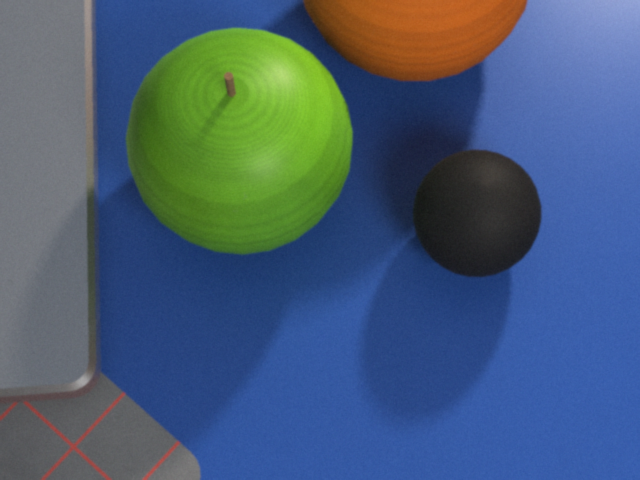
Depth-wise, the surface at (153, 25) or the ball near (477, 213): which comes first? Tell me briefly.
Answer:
I'd say the ball near (477, 213).
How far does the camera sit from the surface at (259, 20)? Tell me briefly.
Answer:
That's 447 millimetres.
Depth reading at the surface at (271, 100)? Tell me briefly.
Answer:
Estimated at 365 millimetres.
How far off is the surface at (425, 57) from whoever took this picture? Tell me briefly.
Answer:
About 394 millimetres.
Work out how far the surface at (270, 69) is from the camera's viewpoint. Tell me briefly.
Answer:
Maybe 369 millimetres.
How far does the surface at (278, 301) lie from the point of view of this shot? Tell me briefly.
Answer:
It's roughly 409 millimetres from the lens.
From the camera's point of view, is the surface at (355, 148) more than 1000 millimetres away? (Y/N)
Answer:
N.
